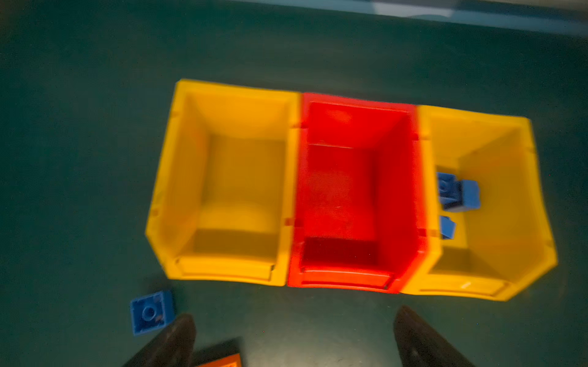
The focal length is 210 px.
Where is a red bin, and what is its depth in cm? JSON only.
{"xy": [360, 232], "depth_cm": 25.6}
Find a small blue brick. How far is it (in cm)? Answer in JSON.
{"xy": [152, 309], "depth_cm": 21.5}
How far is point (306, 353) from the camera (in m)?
0.231
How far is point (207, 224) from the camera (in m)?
0.249
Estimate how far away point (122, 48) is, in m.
0.295
